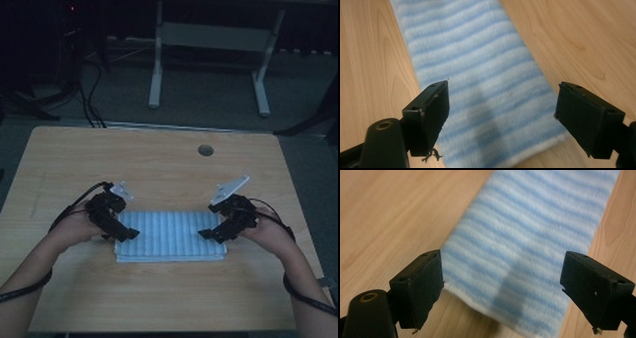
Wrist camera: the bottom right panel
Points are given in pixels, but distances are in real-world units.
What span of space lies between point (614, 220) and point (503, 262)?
0.153 m

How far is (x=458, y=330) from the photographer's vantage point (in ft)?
0.455

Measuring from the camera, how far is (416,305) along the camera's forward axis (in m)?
0.068

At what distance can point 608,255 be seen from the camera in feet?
0.552

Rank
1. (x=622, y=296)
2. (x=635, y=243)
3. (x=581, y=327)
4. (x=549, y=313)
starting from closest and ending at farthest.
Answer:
1. (x=622, y=296)
2. (x=549, y=313)
3. (x=581, y=327)
4. (x=635, y=243)

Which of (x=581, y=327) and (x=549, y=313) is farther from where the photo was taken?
(x=581, y=327)

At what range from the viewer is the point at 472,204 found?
0.494 ft

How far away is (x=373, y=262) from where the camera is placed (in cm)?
14.9

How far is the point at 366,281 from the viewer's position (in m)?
0.144

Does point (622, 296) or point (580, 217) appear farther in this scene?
point (580, 217)

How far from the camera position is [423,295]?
2.89 inches

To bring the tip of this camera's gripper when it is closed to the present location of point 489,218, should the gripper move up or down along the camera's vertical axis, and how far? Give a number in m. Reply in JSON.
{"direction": "up", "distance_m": 0.042}

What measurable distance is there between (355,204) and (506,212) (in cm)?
16.3

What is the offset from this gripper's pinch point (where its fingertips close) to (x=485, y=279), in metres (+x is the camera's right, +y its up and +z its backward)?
(-0.012, -0.015, -0.020)

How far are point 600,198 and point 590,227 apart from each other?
38 millimetres

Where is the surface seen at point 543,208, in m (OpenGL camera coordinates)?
(0.056, 0.046, -0.153)

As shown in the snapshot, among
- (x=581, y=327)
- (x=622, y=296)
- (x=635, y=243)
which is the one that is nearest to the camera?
(x=622, y=296)

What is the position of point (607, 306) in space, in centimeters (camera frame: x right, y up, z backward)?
(5.1, -2.2, -6.5)

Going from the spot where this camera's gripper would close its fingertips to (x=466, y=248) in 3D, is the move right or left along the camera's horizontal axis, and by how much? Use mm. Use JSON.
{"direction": "left", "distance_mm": 29}

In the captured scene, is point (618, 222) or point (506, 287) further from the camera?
point (618, 222)

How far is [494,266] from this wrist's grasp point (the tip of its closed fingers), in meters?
0.024

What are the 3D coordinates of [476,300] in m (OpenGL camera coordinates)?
(-0.010, -0.039, -0.128)

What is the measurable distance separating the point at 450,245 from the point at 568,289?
3.81 inches

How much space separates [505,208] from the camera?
14.7 cm

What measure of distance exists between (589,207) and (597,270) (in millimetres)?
112

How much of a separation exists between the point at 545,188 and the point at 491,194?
0.059 meters

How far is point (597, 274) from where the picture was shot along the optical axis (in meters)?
0.070
